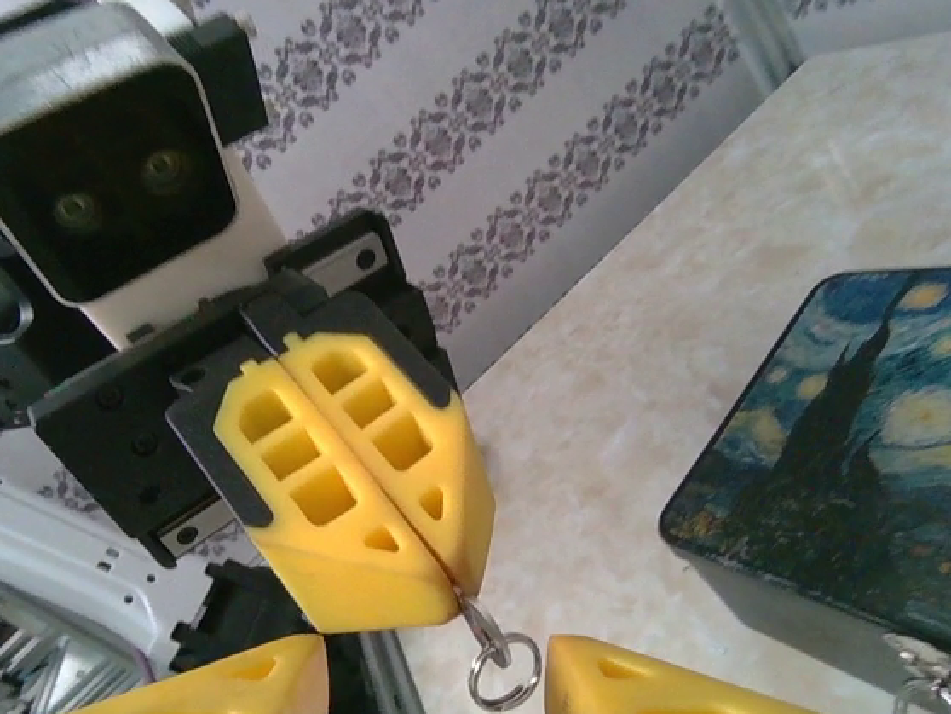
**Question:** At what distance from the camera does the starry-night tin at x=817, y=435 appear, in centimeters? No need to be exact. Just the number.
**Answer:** 30

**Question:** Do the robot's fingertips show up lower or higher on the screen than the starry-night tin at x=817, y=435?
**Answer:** lower

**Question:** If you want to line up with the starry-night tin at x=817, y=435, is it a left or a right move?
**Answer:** right

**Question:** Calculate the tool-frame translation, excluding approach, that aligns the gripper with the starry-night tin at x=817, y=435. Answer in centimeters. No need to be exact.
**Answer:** 17 right and 6 down

